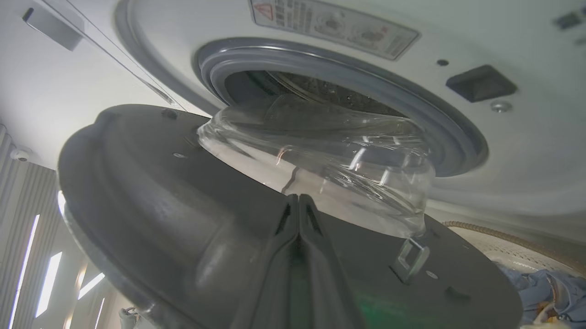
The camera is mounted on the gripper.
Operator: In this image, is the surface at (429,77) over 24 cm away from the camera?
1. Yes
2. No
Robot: 2
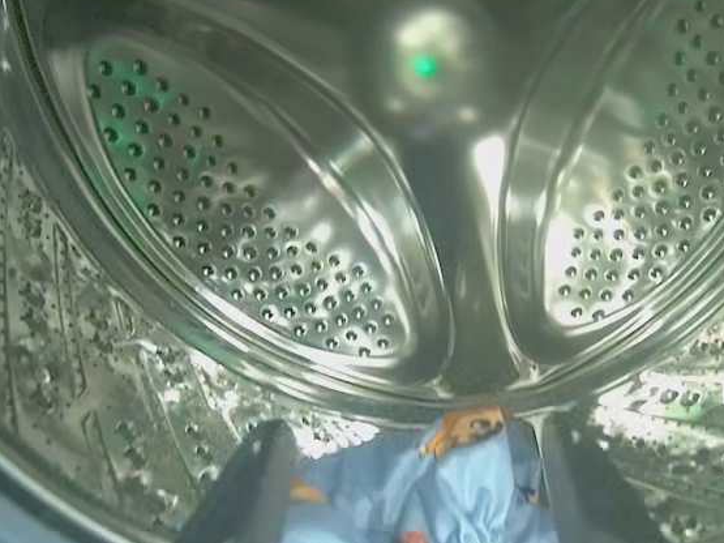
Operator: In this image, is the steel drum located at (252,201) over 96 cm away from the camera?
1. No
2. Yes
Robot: 1
